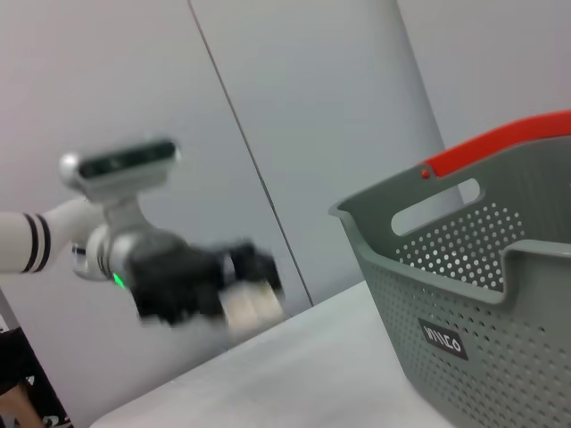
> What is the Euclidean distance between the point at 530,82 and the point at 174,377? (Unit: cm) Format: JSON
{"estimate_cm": 62.1}
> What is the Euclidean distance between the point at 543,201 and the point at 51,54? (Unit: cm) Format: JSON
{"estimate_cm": 64.0}
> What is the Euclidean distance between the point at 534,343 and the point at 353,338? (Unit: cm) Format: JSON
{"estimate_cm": 40.1}
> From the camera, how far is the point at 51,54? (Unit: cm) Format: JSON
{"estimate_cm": 72.6}
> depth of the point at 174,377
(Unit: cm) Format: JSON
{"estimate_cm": 80.2}
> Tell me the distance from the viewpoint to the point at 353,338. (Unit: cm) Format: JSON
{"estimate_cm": 68.3}
